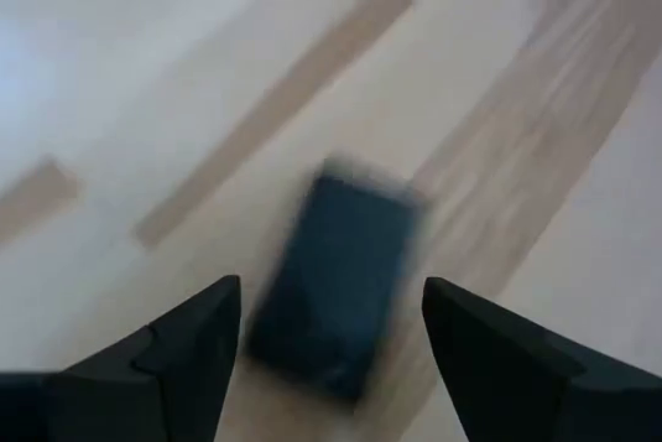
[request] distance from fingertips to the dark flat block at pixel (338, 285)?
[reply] 0.3 centimeters
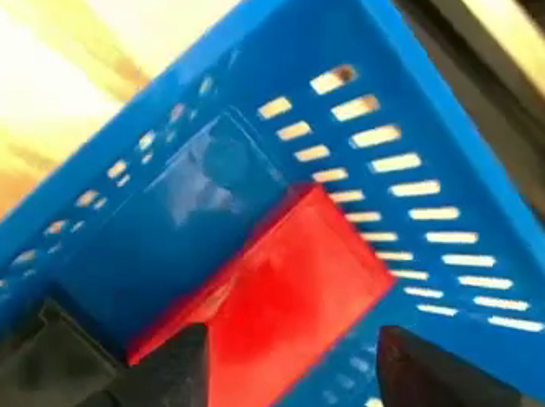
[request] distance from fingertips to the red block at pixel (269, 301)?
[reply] 3.2 centimeters
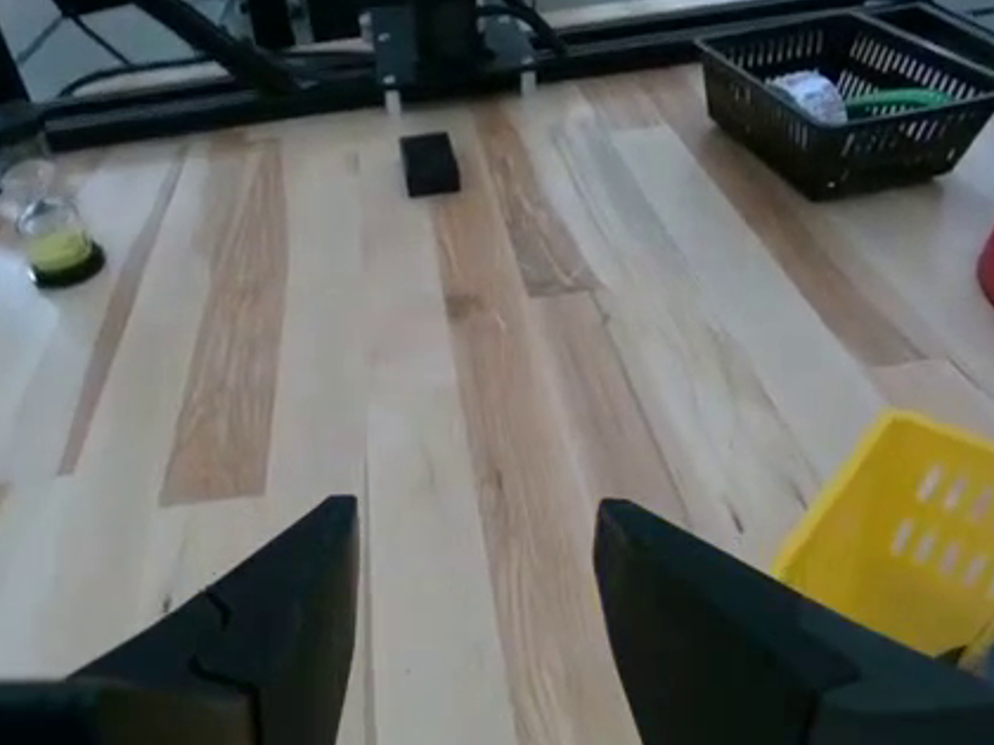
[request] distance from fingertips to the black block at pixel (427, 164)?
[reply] 42.8 centimeters
